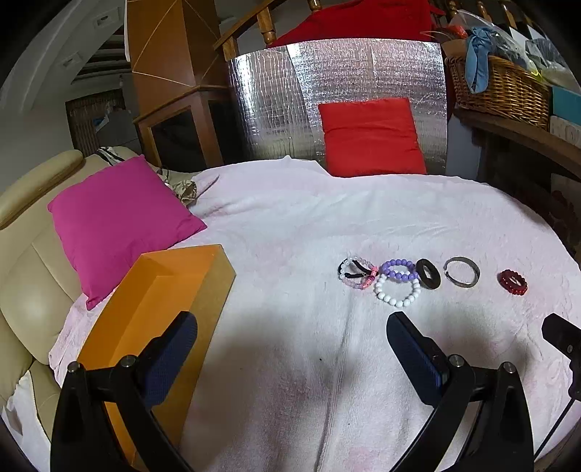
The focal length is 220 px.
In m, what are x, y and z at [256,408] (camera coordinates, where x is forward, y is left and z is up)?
(0.186, 0.034, -0.164)

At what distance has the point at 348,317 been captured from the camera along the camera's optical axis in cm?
26.3

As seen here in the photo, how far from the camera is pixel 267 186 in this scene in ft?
2.10

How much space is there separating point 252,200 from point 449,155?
3.190 feet

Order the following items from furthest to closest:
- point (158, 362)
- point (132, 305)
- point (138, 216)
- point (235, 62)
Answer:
point (235, 62), point (138, 216), point (132, 305), point (158, 362)

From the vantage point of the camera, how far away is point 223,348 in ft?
0.83

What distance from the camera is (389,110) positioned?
2.415ft

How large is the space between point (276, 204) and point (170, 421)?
54.4cm

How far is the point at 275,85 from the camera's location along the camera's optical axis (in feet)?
2.70

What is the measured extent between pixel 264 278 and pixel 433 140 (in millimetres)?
1007

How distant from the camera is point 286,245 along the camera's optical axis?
1.351 ft

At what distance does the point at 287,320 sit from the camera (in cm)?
27.8

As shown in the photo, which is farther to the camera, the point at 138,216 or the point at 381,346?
the point at 138,216

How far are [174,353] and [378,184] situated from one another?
24.86 inches

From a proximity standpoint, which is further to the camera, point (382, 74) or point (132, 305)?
point (382, 74)

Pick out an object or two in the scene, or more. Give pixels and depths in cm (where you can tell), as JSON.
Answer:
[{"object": "magenta cushion", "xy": [120, 222], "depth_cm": 43.1}, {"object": "orange box", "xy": [160, 312], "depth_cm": 31.8}, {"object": "cream sofa", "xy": [33, 283]}]

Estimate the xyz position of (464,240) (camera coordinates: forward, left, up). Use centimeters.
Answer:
(32.2, -32.5, 1.7)

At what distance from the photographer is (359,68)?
70.0cm
